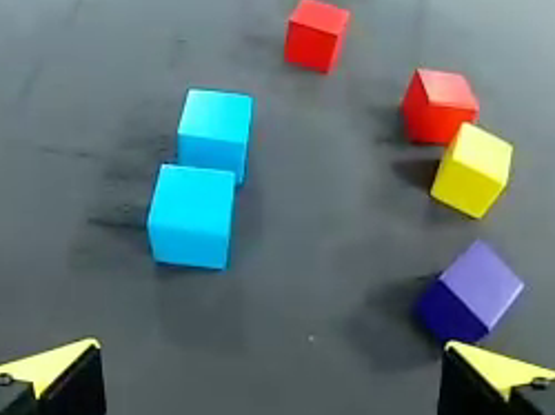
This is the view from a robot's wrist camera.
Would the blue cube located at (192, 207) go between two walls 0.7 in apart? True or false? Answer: False.
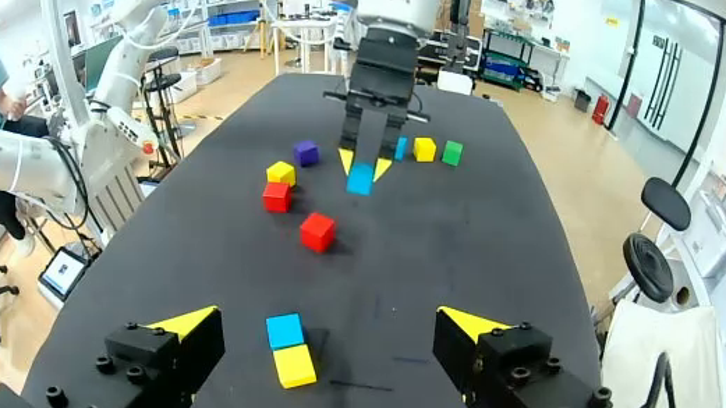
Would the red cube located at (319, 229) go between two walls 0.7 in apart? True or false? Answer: False.
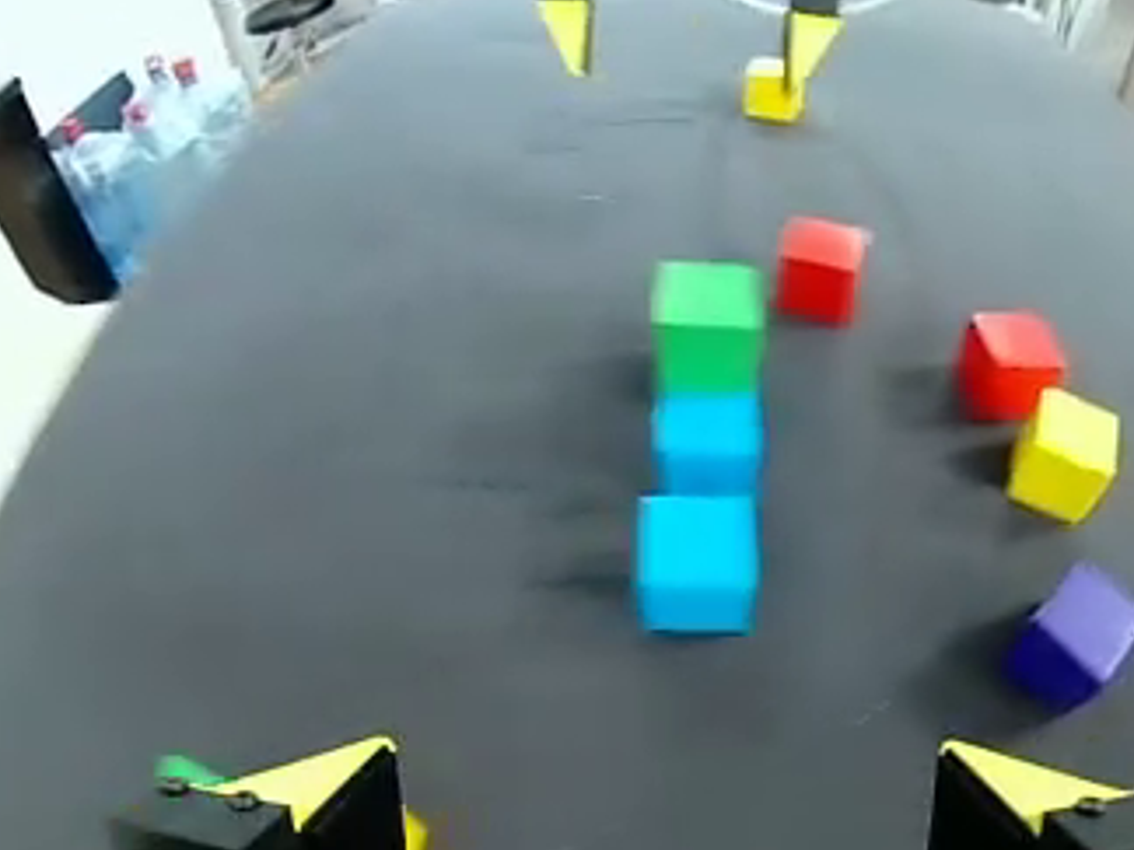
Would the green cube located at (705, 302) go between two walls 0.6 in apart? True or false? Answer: False.
